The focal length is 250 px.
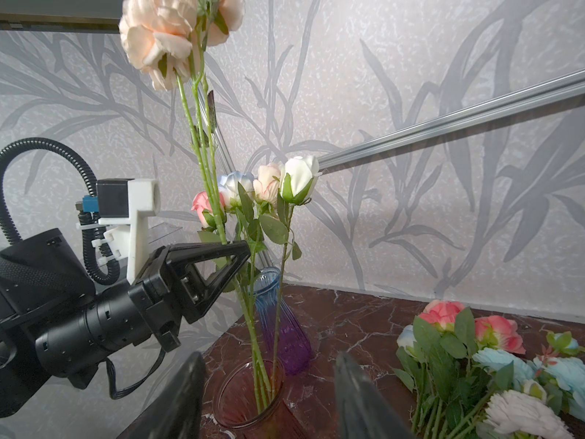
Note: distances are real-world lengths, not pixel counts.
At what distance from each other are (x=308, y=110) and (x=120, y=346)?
637mm

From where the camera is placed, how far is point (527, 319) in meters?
0.528

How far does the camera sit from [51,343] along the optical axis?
7.74 inches

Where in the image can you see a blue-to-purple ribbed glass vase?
(295, 346)

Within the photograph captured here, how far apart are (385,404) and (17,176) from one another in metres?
0.823

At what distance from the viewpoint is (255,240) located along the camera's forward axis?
1.174 ft

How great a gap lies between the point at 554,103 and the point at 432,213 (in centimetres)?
24.8

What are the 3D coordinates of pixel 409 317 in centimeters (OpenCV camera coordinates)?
(27.7, 22.0, 62.6)

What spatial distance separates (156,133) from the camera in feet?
2.495

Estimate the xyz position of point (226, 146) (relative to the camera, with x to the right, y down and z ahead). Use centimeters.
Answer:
(-25.6, -26.1, 92.1)

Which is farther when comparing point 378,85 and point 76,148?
point 76,148

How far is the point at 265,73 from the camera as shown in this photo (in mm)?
707

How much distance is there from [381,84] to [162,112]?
0.665 metres

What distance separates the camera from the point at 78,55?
2.038 feet

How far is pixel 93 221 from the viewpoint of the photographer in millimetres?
213

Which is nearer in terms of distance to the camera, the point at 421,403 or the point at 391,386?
the point at 421,403

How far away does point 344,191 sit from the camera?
2.349 feet

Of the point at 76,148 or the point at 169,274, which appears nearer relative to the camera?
the point at 169,274
